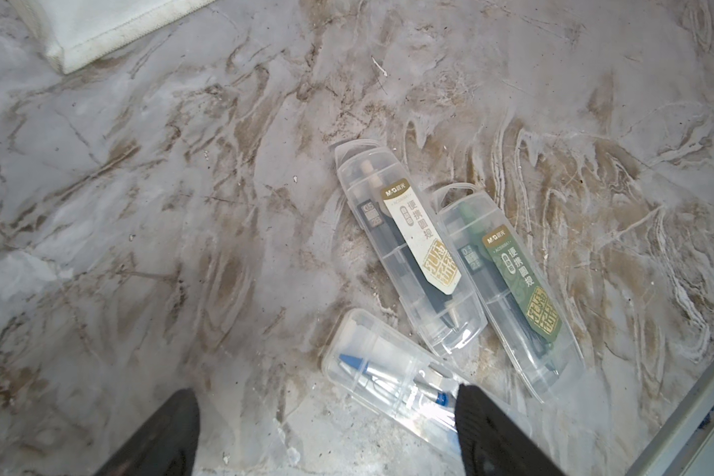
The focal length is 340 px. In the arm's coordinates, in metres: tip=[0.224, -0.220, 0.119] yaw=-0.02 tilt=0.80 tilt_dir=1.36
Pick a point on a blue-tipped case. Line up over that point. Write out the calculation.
Blue-tipped case: pixel (380, 371)
Spot straight below the gripper: (293, 366)
Offset right in the picture ≈ 0.052 m
Offset up in the picture ≈ -0.003 m
Picture right, in the arm's axes = (cos(yaw), sin(yaw)) = (cos(-0.02), sin(-0.02)) = (1.000, -0.020)
Picture up, in the arm's axes = (-sin(yaw), cos(yaw)) = (0.020, 1.000)
Move = offset right · picture right + offset up · picture up = 0.052 · (1.000, -0.020) + (-0.003) · (0.020, 1.000) = (0.052, -0.004) m
Target = tip + move = (0.224, -0.220) + (0.052, -0.004) = (0.276, -0.224) m
Length of the move = √(0.052² + (-0.004)²) = 0.052 m
Lined up already (within 0.02 m)? 0.052 ≥ 0.02, so no
